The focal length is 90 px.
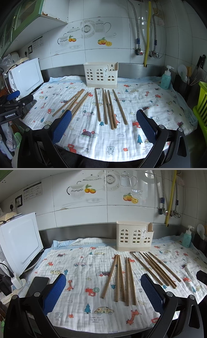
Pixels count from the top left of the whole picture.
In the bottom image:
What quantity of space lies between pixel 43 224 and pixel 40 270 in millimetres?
337

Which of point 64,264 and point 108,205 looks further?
point 108,205

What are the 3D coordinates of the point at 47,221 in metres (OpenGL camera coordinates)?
(-0.371, 0.206, -0.501)

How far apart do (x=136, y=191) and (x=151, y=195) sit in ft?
0.386

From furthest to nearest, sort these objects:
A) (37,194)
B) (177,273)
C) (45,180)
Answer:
(37,194)
(45,180)
(177,273)

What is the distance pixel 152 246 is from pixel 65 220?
551 mm

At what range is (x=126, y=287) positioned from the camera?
0.281 meters

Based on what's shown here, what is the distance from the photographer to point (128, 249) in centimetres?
46.1

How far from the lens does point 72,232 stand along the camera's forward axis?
0.536 m

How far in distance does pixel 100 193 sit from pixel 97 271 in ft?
1.385

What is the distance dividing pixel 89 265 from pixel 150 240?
32.9cm

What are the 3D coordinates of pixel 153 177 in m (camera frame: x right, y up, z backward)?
(0.336, 0.501, -0.384)

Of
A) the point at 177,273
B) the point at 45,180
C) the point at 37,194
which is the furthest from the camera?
the point at 37,194

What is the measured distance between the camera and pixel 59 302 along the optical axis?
228 millimetres

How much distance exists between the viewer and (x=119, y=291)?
0.269 metres

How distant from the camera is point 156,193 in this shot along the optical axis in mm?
449

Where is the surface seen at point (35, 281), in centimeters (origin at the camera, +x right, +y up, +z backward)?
(-26.5, -11.0, -27.9)

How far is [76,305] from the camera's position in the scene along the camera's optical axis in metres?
0.227

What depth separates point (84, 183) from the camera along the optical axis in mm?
407

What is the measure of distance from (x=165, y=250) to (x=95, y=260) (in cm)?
39.5

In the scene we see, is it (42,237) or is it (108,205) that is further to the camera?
(42,237)

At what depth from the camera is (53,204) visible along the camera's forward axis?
1.473 ft
